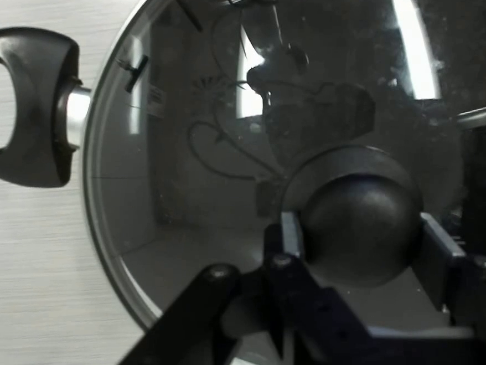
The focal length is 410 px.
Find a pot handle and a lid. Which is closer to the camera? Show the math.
Pot handle: at (36, 52), depth ~ 20.9 cm
Lid: at (440, 89), depth ~ 18.2 cm
Comparison: 18.2 < 20.9
Closer: lid
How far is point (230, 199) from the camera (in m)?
0.199
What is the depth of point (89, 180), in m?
0.199
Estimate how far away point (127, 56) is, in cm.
18.2
